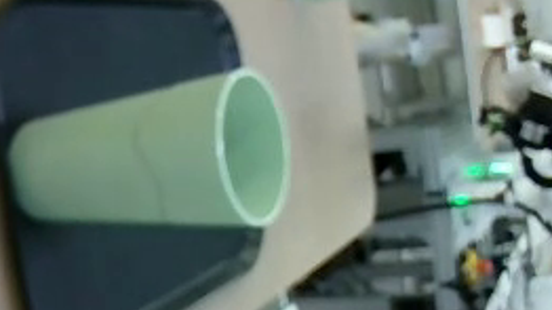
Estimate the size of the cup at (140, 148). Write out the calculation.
True size ≈ 17.2 cm
Opposite edges: (9, 148), (287, 148)
Size in pixels = 287 - 9 = 278 px
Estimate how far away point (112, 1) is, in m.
0.580
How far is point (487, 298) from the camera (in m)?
2.384
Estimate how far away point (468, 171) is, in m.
2.430
